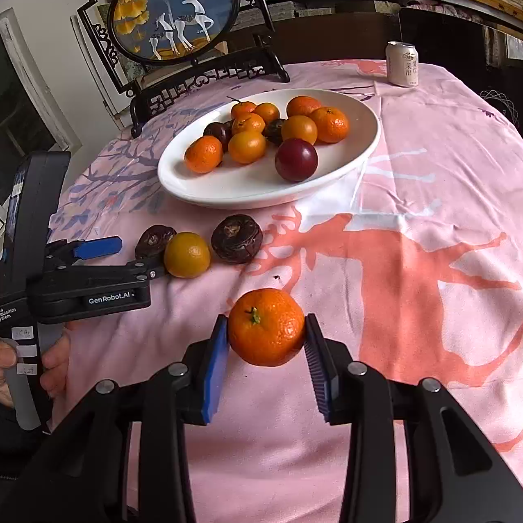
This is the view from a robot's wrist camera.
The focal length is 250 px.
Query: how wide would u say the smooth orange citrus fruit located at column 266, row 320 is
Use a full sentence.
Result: In reality, the smooth orange citrus fruit located at column 266, row 320 is 3.4 centimeters wide.
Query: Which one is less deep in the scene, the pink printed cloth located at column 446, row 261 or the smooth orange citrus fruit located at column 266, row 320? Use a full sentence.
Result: Weighing the pink printed cloth located at column 446, row 261 against the smooth orange citrus fruit located at column 266, row 320 for camera distance, the nearer is the smooth orange citrus fruit.
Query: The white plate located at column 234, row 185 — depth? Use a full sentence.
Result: From the viewpoint of this photo, the white plate located at column 234, row 185 is 24.4 centimeters away.
